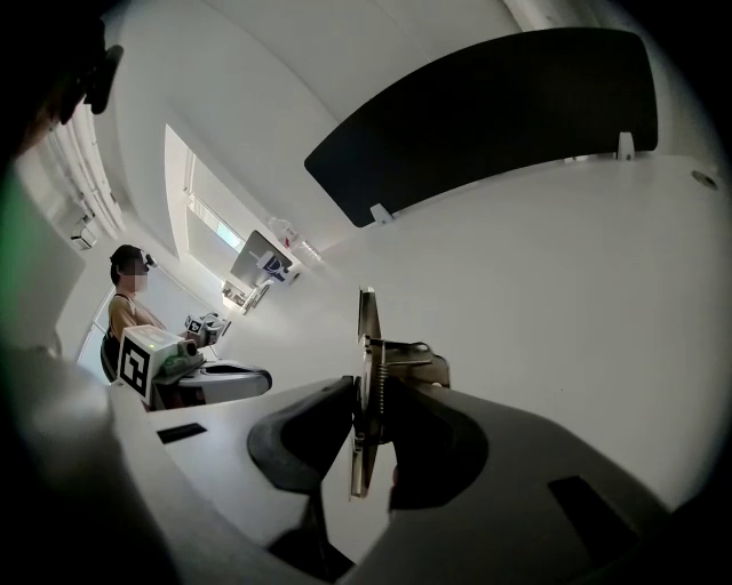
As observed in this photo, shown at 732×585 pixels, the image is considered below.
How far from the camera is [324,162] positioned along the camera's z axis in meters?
0.349

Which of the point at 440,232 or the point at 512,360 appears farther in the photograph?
the point at 440,232

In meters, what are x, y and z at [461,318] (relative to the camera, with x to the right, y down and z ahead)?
(0.104, 0.029, 0.180)

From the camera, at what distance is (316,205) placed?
0.575m

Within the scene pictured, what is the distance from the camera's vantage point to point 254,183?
0.553 m

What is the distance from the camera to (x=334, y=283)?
0.418m

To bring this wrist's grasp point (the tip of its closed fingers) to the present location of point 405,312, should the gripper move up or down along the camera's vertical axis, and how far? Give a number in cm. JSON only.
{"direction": "up", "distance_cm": 2.5}

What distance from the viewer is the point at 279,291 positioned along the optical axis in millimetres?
705

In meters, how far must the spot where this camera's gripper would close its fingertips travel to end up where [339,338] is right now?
0.188

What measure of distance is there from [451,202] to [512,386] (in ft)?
1.151

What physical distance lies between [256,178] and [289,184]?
6.50 inches

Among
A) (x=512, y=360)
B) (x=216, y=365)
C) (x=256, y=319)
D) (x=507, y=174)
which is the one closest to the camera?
(x=512, y=360)

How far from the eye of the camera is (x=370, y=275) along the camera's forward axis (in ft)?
1.125

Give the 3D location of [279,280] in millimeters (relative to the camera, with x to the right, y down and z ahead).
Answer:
(-401, -54, 722)

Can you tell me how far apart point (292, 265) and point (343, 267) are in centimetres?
47.3

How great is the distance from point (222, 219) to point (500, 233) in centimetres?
158.3

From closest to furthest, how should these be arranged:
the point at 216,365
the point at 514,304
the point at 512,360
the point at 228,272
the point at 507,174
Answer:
the point at 512,360 → the point at 514,304 → the point at 216,365 → the point at 507,174 → the point at 228,272

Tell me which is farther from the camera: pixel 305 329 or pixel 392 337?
pixel 305 329

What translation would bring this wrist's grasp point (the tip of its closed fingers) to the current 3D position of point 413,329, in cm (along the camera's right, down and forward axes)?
(6.3, -0.6, 10.4)

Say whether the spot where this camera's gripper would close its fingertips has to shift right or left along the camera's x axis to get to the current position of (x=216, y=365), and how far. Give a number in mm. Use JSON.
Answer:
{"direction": "left", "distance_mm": 198}

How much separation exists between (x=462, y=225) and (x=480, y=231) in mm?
40

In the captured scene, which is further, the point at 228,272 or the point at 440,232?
the point at 228,272

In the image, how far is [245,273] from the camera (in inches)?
41.29

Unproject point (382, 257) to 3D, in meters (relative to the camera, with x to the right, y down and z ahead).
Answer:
(0.028, -0.073, 0.356)

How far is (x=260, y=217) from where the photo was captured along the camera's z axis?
67.0cm

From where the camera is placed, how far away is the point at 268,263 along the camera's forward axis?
658mm

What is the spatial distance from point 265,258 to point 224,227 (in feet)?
2.868
